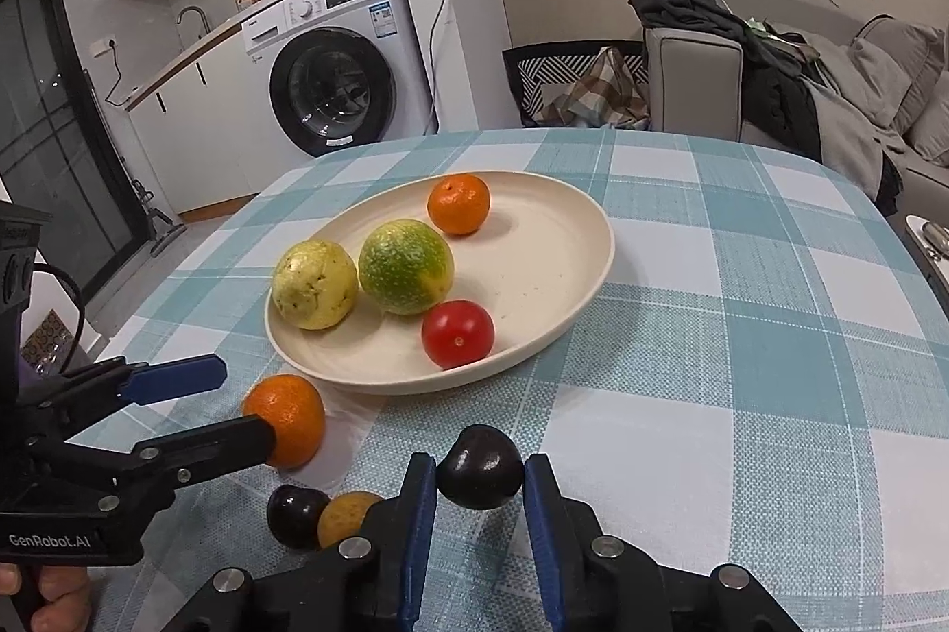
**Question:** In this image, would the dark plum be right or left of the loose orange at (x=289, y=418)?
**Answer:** Right.

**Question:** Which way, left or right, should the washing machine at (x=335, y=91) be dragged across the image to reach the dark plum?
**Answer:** Right.

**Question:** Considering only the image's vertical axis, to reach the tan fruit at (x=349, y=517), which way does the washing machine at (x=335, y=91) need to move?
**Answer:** Down.

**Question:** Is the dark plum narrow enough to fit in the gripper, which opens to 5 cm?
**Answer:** Yep.

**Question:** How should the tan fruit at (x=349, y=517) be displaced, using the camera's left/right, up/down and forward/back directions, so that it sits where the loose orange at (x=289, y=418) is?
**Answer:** Left: 3.3 cm; up: 2.8 cm; forward: 2.7 cm.

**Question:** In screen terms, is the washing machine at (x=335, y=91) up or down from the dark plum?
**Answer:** Up.

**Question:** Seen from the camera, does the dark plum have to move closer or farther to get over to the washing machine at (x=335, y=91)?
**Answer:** Farther.

